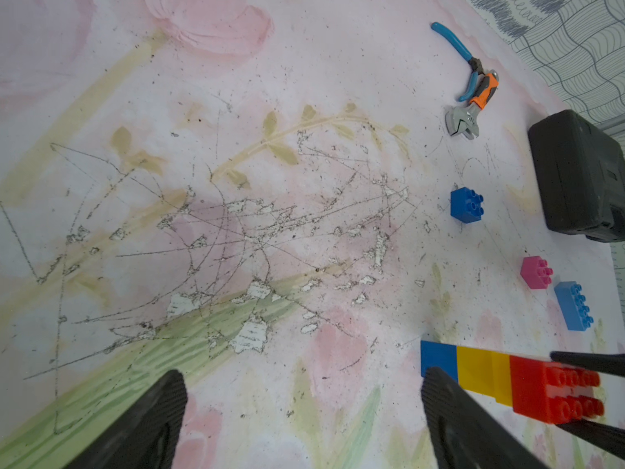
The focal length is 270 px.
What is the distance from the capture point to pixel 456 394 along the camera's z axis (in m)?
0.08

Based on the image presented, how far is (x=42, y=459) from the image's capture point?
0.446 ft

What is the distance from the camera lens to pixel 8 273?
141mm

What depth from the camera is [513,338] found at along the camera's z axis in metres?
0.36

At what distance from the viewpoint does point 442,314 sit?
0.30 metres

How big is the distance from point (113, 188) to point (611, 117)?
3.510 ft

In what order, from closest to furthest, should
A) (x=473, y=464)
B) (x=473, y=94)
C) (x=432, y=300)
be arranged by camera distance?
(x=473, y=464)
(x=432, y=300)
(x=473, y=94)

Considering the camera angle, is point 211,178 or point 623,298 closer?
point 211,178

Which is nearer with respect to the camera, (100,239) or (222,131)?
(100,239)

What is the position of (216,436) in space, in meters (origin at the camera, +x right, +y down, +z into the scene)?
(-0.062, 0.121, 0.176)

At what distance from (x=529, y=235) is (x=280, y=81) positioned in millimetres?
437

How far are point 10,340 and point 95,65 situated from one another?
0.17 metres

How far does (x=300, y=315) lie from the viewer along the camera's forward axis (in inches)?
8.74

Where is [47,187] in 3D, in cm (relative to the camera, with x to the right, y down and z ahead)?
(-15.6, -2.6, 15.6)

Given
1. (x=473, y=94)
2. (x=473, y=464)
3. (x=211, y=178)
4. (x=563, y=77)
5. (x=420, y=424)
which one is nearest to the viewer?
(x=473, y=464)

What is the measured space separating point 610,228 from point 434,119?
38.8cm

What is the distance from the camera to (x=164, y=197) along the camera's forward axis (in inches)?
7.34

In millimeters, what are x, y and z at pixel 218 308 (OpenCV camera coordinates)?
(-66, 48, 192)

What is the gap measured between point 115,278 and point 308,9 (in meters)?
0.30

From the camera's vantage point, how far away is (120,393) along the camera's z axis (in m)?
0.16

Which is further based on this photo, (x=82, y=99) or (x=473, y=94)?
(x=473, y=94)

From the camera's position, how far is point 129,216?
0.571 feet

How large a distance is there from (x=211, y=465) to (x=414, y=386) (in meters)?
0.19
